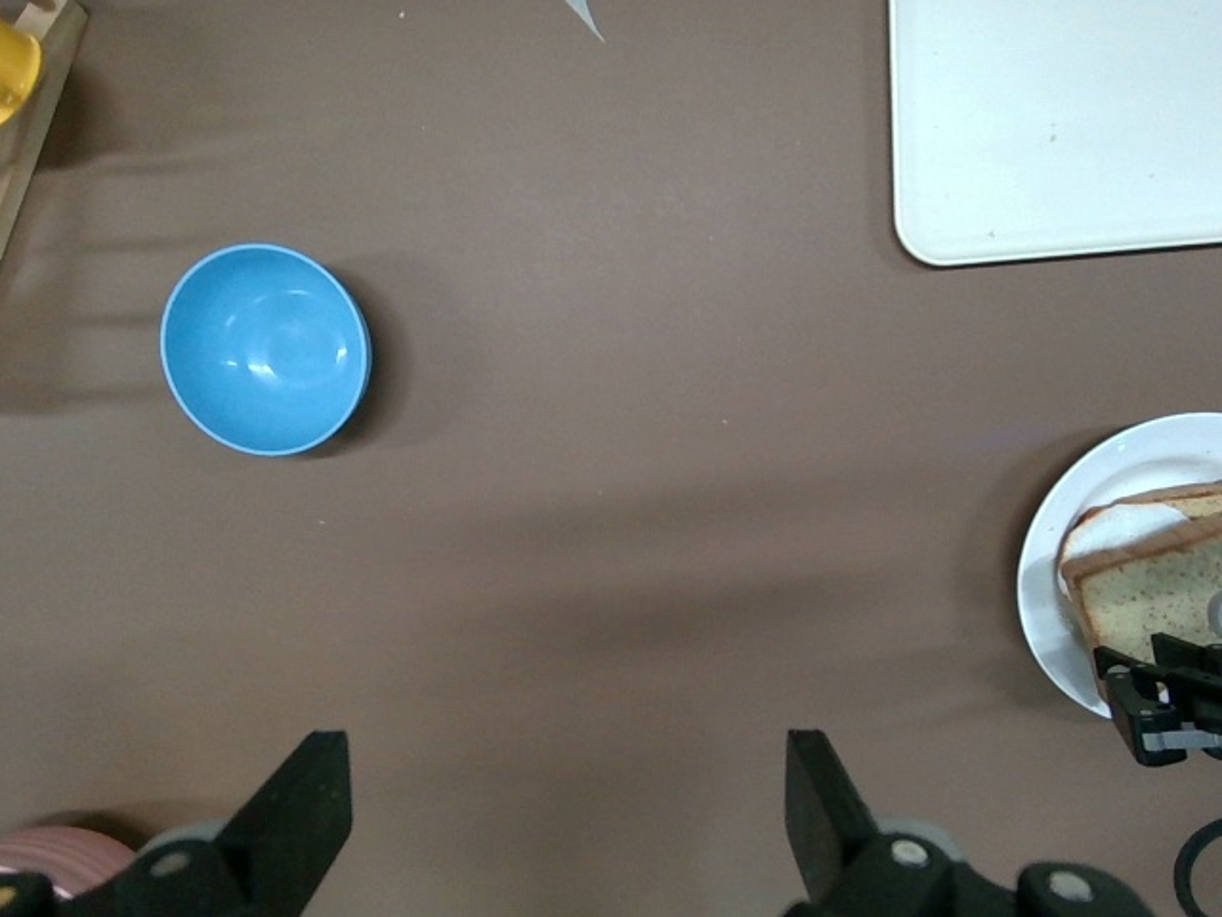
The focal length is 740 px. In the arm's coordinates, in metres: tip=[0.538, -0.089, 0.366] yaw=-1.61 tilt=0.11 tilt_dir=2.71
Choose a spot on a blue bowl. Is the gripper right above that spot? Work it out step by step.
Blue bowl: pixel (264, 339)
Going straight down, the gripper lands at: (624, 454)
Error right in the image ~ -0.248 m
Error up in the image ~ 0.086 m
Image right, in the arm's axes = (cos(yaw), sin(yaw)) = (cos(-1.61), sin(-1.61)) = (-0.039, -0.999)
Image up, in the arm's axes = (-sin(yaw), cos(yaw)) = (0.999, -0.039)
Move = error right * image right + error up * image up = -0.248 * (-0.039, -0.999) + 0.086 * (0.999, -0.039) = (0.096, 0.244) m
Goal = tip + move = (0.538, -0.089) + (0.096, 0.244) = (0.634, 0.155) m
Distance to move = sqrt(0.096**2 + 0.244**2) = 0.262 m
Lined up (within 0.02 m)? 0.262 >= 0.02, so no
